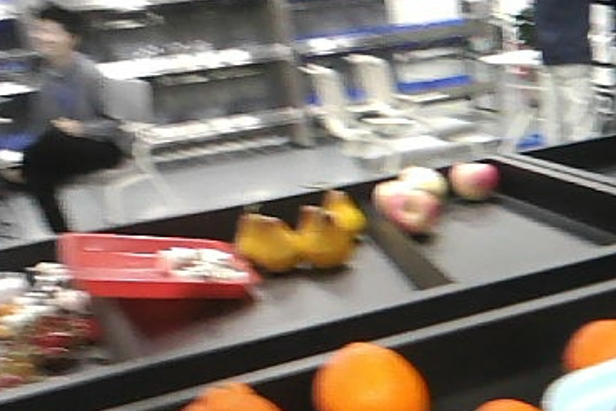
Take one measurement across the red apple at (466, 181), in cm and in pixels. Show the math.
Actual size ≈ 9.2 cm
Opposite edges: (449, 181), (498, 181)
Apparent size = 498 - 449 = 49 px
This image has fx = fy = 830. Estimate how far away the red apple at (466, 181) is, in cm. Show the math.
Distance = focal length * actual size / apparent size = 830 * 9.2 / 49 = 155.8 cm
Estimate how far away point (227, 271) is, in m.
1.22
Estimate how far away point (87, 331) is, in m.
1.11
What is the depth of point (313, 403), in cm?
77.8
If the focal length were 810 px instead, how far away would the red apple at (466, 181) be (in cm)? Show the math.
Distance = focal length * actual size / apparent size = 810 * 9.2 / 49 = 152.1 cm
